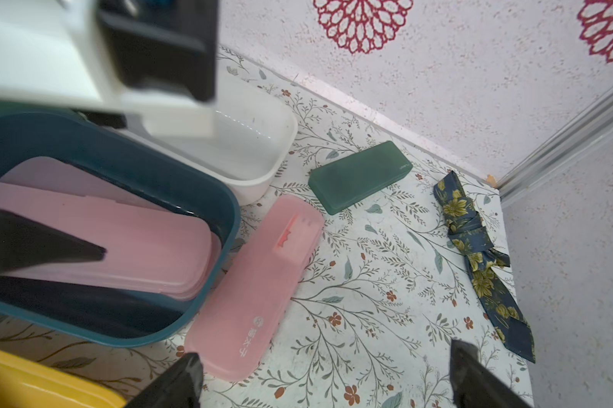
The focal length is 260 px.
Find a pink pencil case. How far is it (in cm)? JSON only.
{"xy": [236, 323], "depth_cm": 26.4}
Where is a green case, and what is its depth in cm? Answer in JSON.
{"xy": [348, 180], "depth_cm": 41.2}
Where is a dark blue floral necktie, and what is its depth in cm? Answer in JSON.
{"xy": [466, 232], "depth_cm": 41.9}
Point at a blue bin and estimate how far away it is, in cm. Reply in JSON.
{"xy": [57, 302], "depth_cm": 23.6}
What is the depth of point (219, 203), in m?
0.297
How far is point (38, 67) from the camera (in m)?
0.071
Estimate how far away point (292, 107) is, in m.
0.485
